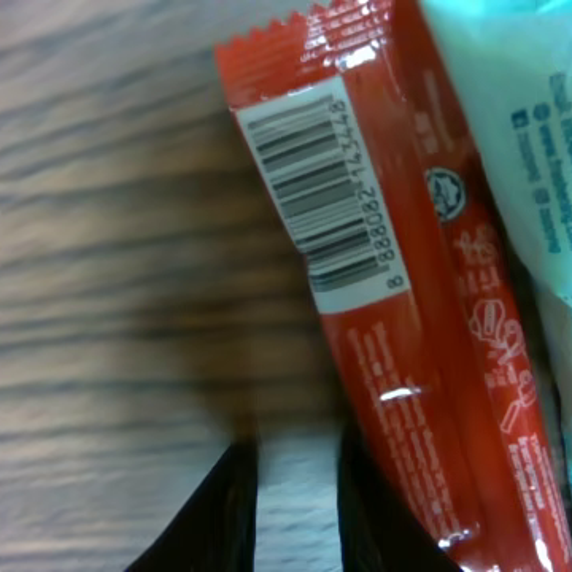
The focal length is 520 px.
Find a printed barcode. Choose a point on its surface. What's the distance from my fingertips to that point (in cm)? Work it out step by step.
Where the fingertips would meet: at (300, 473), depth ≈ 9.5 cm
Printed barcode: at (301, 127), depth ≈ 6.9 cm
Ahead = object depth − fingertip depth = 6.9 − 9.5 = -2.6 cm
Right of the fingertips ≈ 0.0 cm
Down from the fingertips ≈ -5.6 cm
Total distance = √(ahead² + right² + down²) = √((-2.6)² + 0.0² + (-5.6)²) = 6.2 cm
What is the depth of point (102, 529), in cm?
10.4
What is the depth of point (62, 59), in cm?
7.8
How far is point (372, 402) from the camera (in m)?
0.080
